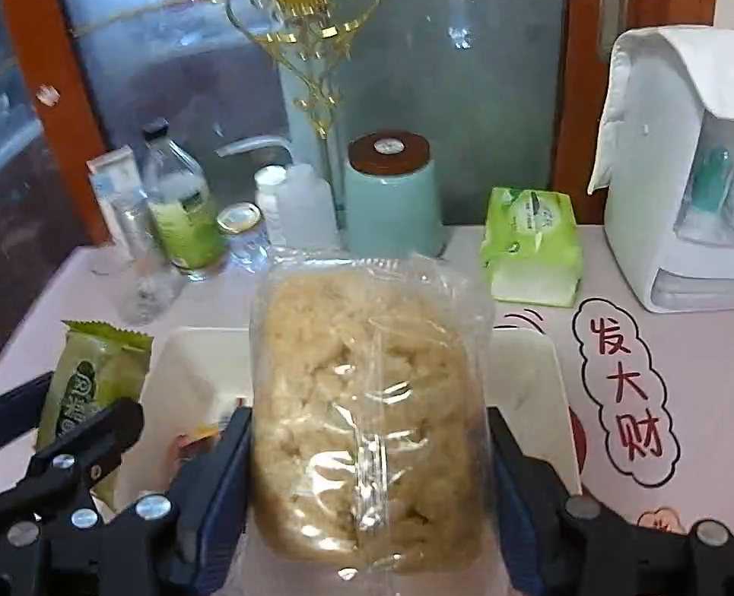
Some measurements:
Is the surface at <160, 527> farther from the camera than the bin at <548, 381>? No
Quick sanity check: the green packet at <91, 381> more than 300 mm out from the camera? No
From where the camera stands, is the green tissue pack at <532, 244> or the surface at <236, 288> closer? The green tissue pack at <532, 244>
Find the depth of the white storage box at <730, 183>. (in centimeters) 35.4 cm
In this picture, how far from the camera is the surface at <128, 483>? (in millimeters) 293 mm
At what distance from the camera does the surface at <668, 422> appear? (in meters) 0.354 m
